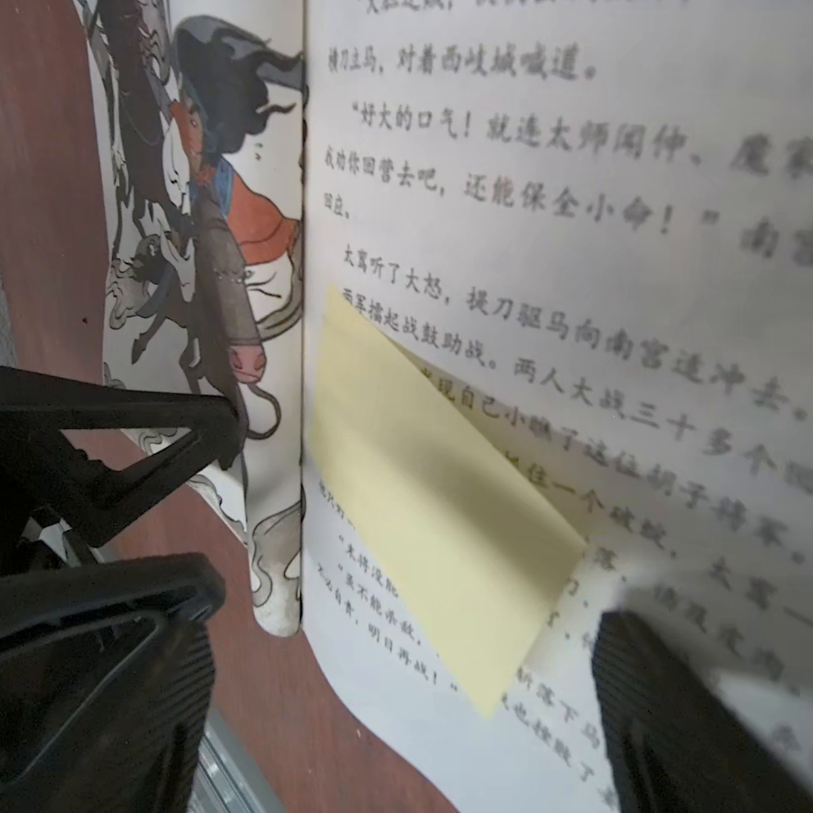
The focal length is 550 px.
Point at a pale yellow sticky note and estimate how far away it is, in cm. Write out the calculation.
Position in the image: (473, 544)
Endpoints: (322, 338), (537, 633)
Size in pixels = √((537 − 322)² + (633 − 338)²) = 365 px
Physical size ≈ 7.8 cm
Depth = focal length × physical size ÷ size in pixels = 550 × 7.8 ÷ 365 = 11.8 cm
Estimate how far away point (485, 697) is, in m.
0.12
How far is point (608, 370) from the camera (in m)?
0.09
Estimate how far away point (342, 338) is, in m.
0.13
